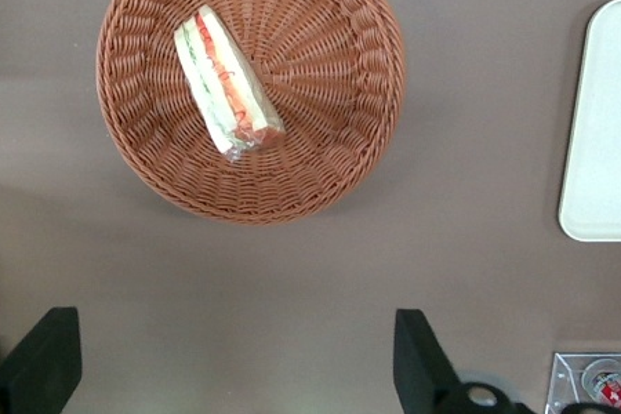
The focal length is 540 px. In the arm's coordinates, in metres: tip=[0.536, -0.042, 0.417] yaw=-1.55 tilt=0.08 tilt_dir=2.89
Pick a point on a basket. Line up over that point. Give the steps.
Basket: pixel (309, 20)
Spot straight below the gripper: (273, 115)
Error right in the image ≈ 0.035 m
Error up in the image ≈ 0.081 m
Image right, in the arm's axes = (cos(yaw), sin(yaw)) = (cos(-1.55), sin(-1.55)) = (0.021, -1.000)
Image up, in the arm's axes = (-sin(yaw), cos(yaw)) = (1.000, 0.021)
Move = error right · image right + error up · image up = 0.035 · (0.021, -1.000) + 0.081 · (1.000, 0.021) = (0.082, -0.033) m
Goal = tip + move = (0.536, -0.042) + (0.082, -0.033) = (0.618, -0.075) m
Distance to move = √(0.082² + (-0.033)²) = 0.088 m
Lined up already (within 0.02 m)? 0.088 ≥ 0.02, so no
